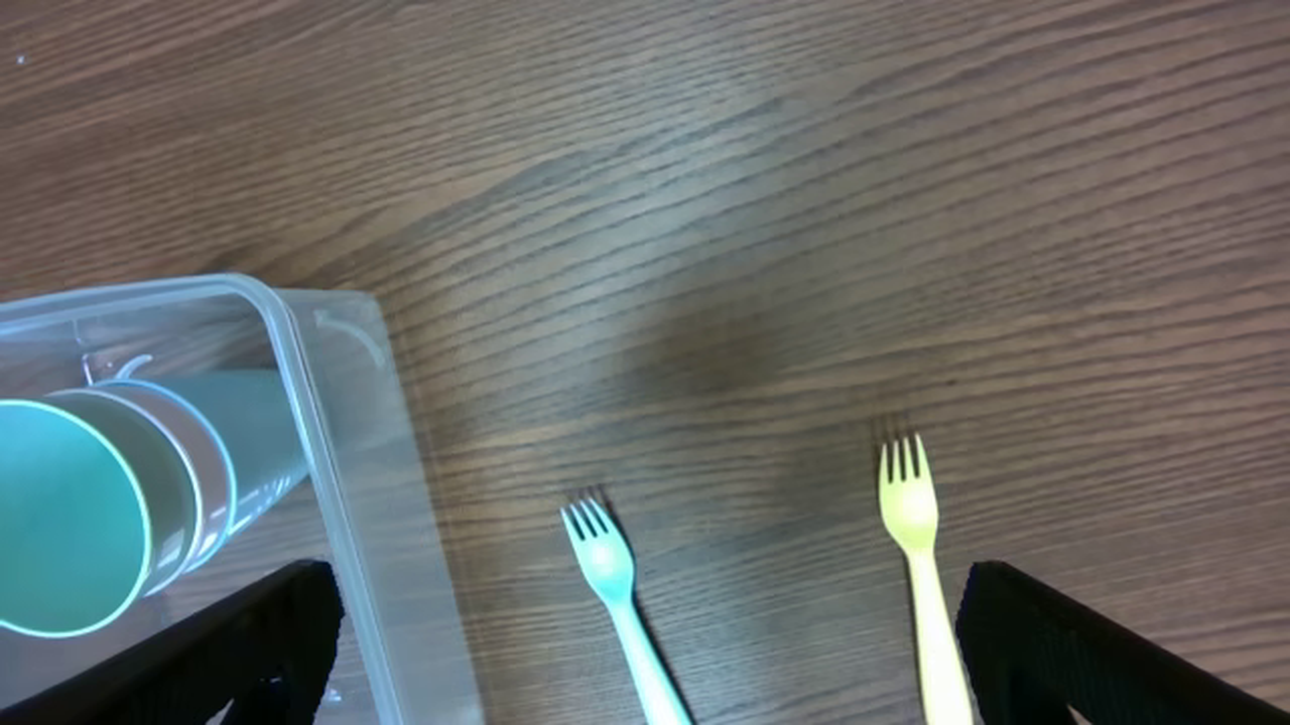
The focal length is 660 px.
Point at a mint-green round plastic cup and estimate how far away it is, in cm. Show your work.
Position in the image: (73, 510)
Endpoints: (76, 417), (76, 635)
Size in pixels = 635 - 417 = 218 px
Actual size ≈ 7.0 cm
Depth = focal length * actual size / size in pixels = 660 * 7.0 / 218 = 21.2 cm
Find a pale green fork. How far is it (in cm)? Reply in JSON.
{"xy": [908, 492], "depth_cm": 30.2}
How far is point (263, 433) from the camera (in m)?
0.263
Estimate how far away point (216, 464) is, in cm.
22.8
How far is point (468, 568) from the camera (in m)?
0.330
